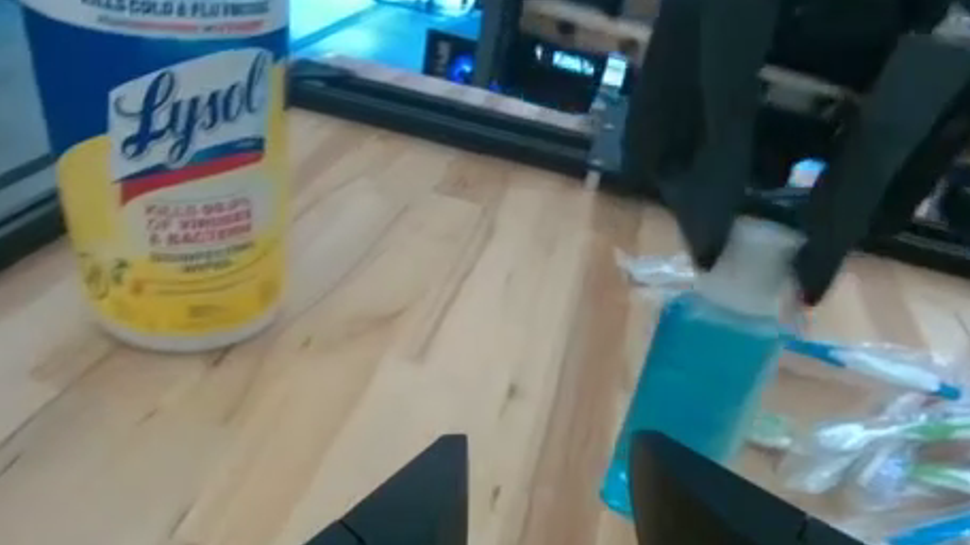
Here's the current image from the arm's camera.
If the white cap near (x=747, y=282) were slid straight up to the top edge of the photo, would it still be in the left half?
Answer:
No.
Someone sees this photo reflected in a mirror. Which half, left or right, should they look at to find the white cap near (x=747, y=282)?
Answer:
Left.
